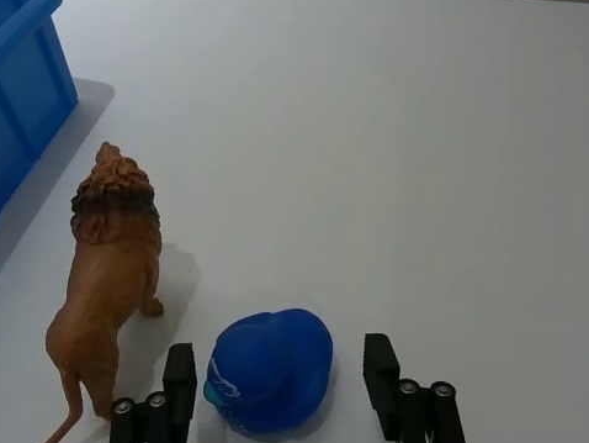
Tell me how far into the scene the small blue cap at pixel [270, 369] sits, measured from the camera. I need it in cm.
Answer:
approx. 17.4 centimetres
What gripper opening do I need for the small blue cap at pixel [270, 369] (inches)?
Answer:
approx. 1.8 inches
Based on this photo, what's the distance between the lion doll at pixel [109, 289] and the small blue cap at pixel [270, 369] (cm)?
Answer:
approx. 6.5 centimetres
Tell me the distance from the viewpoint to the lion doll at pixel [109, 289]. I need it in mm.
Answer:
approx. 175 millimetres
